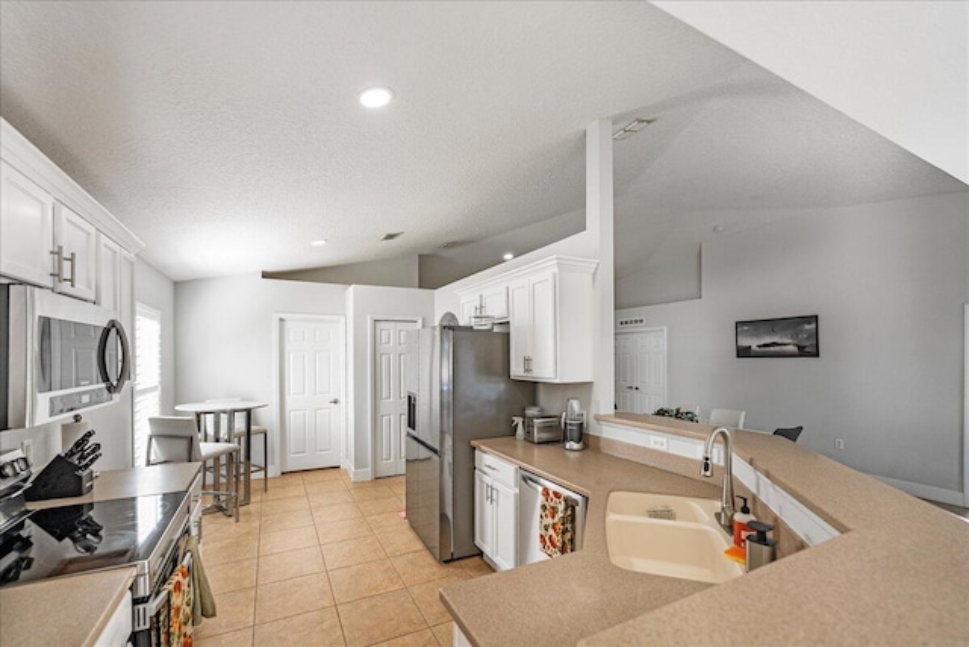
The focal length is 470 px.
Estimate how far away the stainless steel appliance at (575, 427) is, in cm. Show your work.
Opposite edges: (573, 397), (573, 451)
Real size ≈ 37.3 cm
Size in the image = 451 - 397 = 54 px
Distance from the camera = focal length × real size / size in the image = 470 × 37.3 / 54 = 324.6 cm
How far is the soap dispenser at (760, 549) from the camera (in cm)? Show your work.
Opposite edges: (758, 520), (758, 568)
Real size ≈ 13.8 cm
Size in the image = 568 - 520 = 48 px
Distance from the camera = focal length × real size / size in the image = 470 × 13.8 / 48 = 135.1 cm
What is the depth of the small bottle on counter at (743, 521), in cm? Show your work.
Opposite edges: (747, 497), (738, 546)
Real size ≈ 16.1 cm
Size in the image = √((747 - 738)² + (546 - 497)²) = 50 px
Distance from the camera = focal length × real size / size in the image = 470 × 16.1 / 50 = 151.3 cm
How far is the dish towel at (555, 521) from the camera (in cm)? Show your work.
Opposite edges: (557, 490), (553, 557)
Real size ≈ 35.3 cm
Size in the image = √((557 - 553)² + (557 - 490)²) = 67 px
Distance from the camera = focal length × real size / size in the image = 470 × 35.3 / 67 = 247.6 cm
